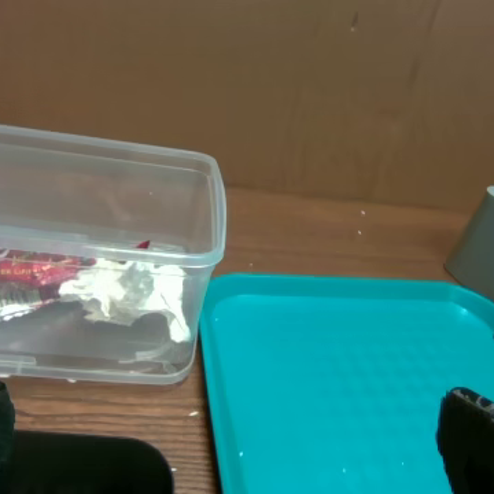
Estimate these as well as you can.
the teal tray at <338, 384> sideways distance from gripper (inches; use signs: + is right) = 3.3
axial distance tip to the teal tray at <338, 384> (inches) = 7.2
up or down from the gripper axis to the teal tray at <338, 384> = down
